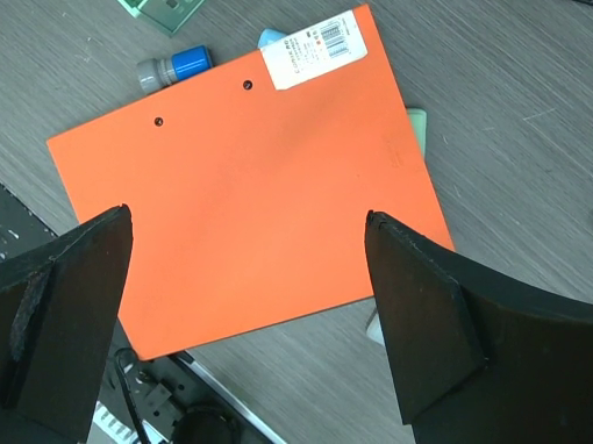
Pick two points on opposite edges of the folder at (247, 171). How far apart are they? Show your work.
Real span: about 23.2 cm
Edges: (206, 72), (307, 314)
Span in the image = sqrt((307 - 206)^2 + (314 - 72)^2) = 262 px
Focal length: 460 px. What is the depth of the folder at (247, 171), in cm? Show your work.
Depth = focal length * real span / span in the image = 460 * 23.2 / 262 = 40.7 cm
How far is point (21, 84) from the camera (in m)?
0.448
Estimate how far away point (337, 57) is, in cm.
36.9
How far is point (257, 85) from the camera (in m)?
0.385
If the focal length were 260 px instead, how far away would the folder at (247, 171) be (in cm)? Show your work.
Depth = focal length * real span / span in the image = 260 * 23.2 / 262 = 23.0 cm
